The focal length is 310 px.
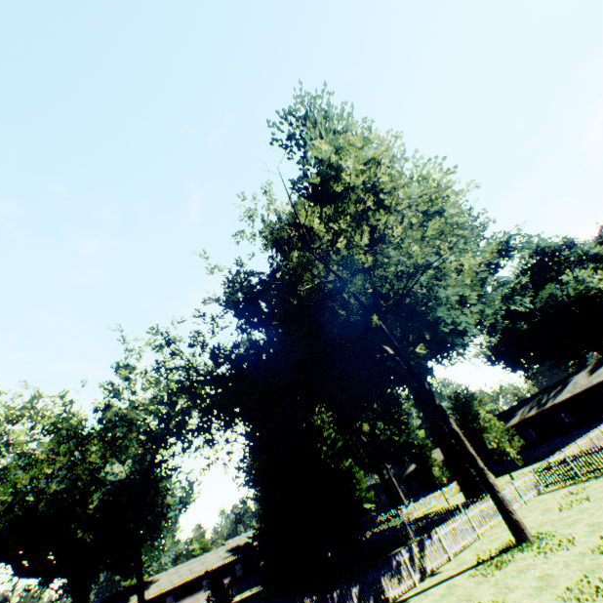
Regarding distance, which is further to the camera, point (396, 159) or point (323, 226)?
point (396, 159)

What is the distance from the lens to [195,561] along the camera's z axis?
165ft

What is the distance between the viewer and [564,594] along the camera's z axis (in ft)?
25.3

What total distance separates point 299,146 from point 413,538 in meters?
34.3

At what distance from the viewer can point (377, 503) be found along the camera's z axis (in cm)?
7146

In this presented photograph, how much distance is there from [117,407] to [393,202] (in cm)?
2799

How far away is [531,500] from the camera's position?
19.1 metres

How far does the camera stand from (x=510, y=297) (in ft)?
127

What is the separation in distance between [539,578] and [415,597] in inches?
210

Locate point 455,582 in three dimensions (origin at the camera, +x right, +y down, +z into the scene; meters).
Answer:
(5.94, 10.81, 11.86)

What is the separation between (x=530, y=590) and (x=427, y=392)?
8.08 meters

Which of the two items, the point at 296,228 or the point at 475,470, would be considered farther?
the point at 296,228

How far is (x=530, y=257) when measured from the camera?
187 feet

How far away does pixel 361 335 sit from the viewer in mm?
21284

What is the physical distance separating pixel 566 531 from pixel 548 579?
415 cm

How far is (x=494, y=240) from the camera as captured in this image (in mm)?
40853

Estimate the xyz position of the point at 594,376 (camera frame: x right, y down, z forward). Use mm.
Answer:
(33057, 8398, 34626)

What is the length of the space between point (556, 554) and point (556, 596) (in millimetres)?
3116

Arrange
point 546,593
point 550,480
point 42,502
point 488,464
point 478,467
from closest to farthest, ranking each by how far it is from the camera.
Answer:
1. point 546,593
2. point 478,467
3. point 550,480
4. point 42,502
5. point 488,464

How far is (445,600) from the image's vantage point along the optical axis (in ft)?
34.9

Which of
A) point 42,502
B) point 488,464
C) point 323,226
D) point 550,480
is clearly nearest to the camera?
point 323,226

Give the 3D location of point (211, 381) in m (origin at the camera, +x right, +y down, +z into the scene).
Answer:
(-6.17, 5.46, 21.48)

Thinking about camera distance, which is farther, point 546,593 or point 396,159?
point 396,159
